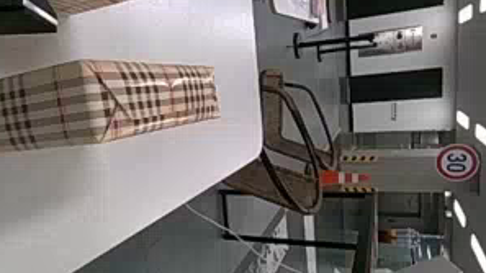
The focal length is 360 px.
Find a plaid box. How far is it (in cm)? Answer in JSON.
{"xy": [87, 102], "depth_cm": 12.6}
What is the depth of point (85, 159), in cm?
26.2
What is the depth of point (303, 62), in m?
4.965
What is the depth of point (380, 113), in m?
9.490
